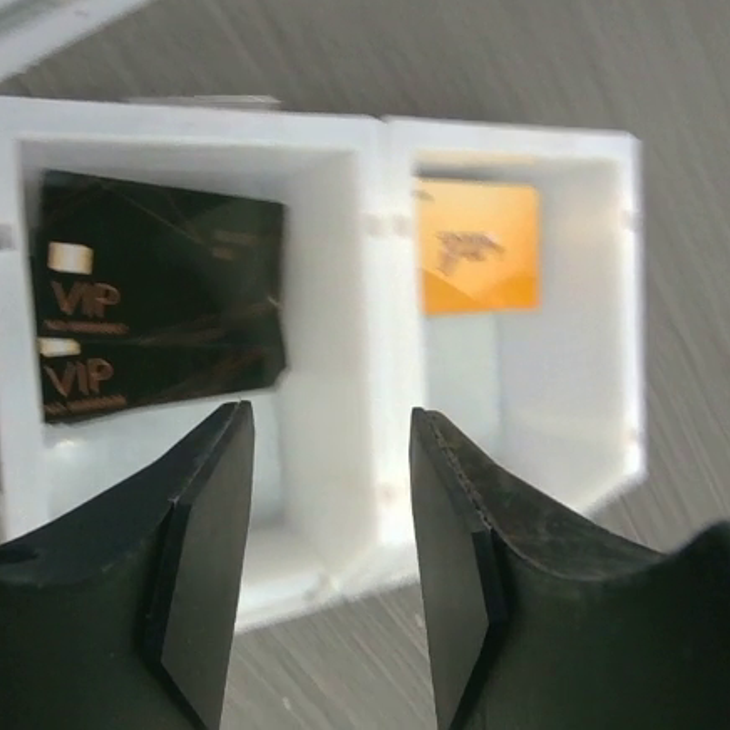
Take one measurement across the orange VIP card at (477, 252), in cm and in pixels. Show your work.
True size: about 5.3 cm
Edges: (477, 183), (477, 310)
Apparent size = 310 - 183 = 127 px
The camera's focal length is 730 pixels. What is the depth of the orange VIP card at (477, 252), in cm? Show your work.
Depth = focal length * true size / apparent size = 730 * 5.3 / 127 = 30.5 cm
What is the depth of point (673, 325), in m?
0.424
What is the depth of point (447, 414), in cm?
34.6
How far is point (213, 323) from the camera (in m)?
0.256
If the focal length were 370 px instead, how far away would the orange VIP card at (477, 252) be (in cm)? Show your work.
Depth = focal length * true size / apparent size = 370 * 5.3 / 127 = 15.4 cm
